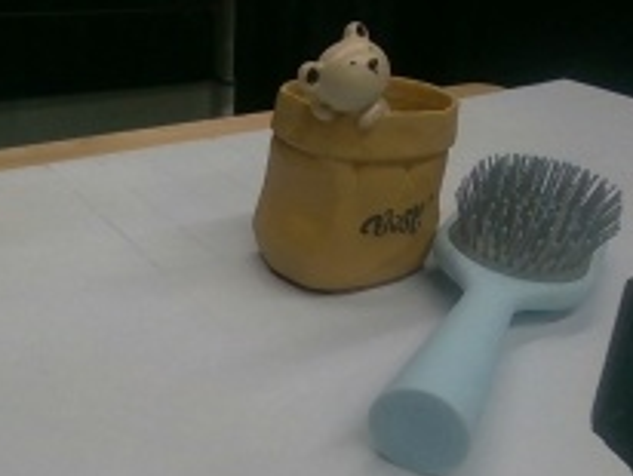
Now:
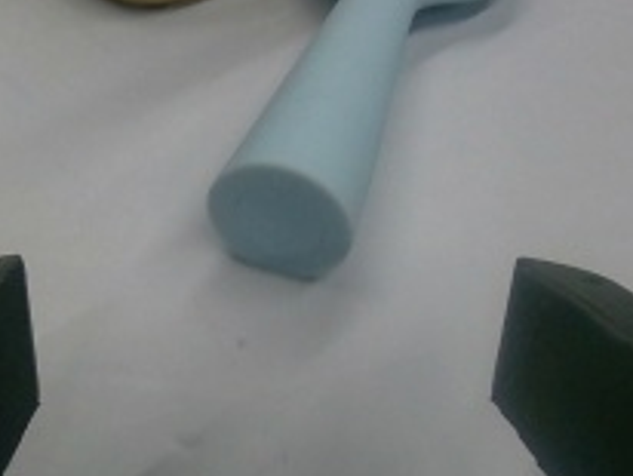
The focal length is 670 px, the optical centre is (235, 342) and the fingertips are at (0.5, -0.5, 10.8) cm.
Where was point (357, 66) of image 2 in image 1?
[474, 339]
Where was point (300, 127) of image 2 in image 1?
[437, 369]
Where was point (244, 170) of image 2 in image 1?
[397, 392]
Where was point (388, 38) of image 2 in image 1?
[497, 325]
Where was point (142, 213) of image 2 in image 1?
[314, 421]
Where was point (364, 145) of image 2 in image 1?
[479, 388]
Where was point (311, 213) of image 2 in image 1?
[442, 426]
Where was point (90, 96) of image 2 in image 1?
[278, 343]
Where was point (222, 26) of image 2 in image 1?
[372, 309]
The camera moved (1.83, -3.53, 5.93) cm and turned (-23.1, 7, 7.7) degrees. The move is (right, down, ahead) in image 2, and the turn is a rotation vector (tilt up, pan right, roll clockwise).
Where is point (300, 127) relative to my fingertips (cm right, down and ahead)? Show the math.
Match in image 1: (437, 369)
Lens distortion: small
Without the rotation = (437, 369) rotated by (23.1, -7, -7.7) degrees = (344, 67)
Shift in y = 67 - 127 = -60 px
Pixels from centre = 67 - 342 = -275 px
Depth = (focal length × move down - pixels from centre × move ahead) / shift = (670 × (-3.53) - (-275) × 5.93) / (-60) = (-2365.1 - (-1630.75)) / (-60) = -734.35 / (-60) = 12.2 cm
Right of the camera = (x - centre x) × depth / focal length = (300 - 235) × 12.2 / 670 = 1.2 cm
Down from the camera = (y - centre y) × depth / focal length = (127 - 342) × 12.2 / 670 = -3.9 cm
From the fingertips = (right, down, depth) - fingertips = (1.2, -3.9, 12.2) - (0.5, -0.5, 10.8) = (0.7, -3.4, 1.4) cm
Between the fingers? no
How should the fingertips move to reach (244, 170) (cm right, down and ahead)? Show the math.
Match in image 1: (397, 392)
Lens distortion: small
Without the rotation = (397, 392) rotated by (23.1, -7, -7.7) degrees = (305, 98)
Shift in y = 98 - 170 = -72 px
Pixels from centre = 98 - 342 = -244 px
Depth = (focal length × move down - pixels from centre × move ahead) / shift = (670 × (-3.53) - (-244) × 5.93) / (-72) = (-2365.1 - (-1446.92)) / (-72) = -918.18 / (-72) = 12.8 cm
Right of the camera = (x - centre x) × depth / focal length = (244 - 235) × 12.8 / 670 = 0.2 cm
Down from the camera = (y - centre y) × depth / focal length = (170 - 342) × 12.8 / 670 = -3.3 cm
From the fingertips = (right, down, depth) - fingertips = (0.2, -3.3, 12.8) - (0.5, -0.5, 10.8) = (-0.3, -2.8, 2.0) cm
Between the fingers? no
